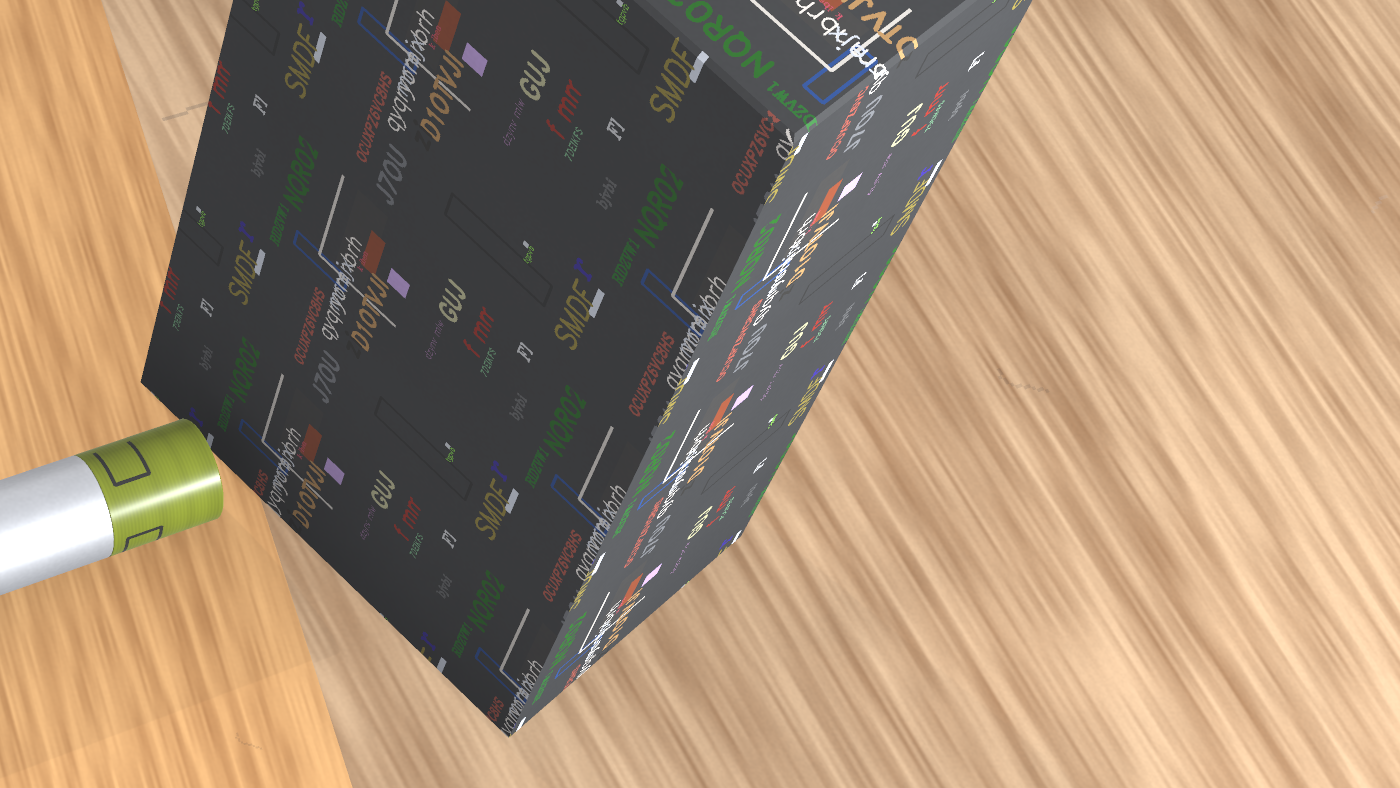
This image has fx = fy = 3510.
Input: What's the range from the camera to the spot at <193, 405>? Roughly is fine.
Output: ~61 cm
Input: The spot at <193, 405> is how far from the spot at <843, 442>? Roughly is fine.
Output: ~12 cm
Input: How far does the camera sit from the spot at <843, 442>? Roughly is fine.
Output: ~65 cm
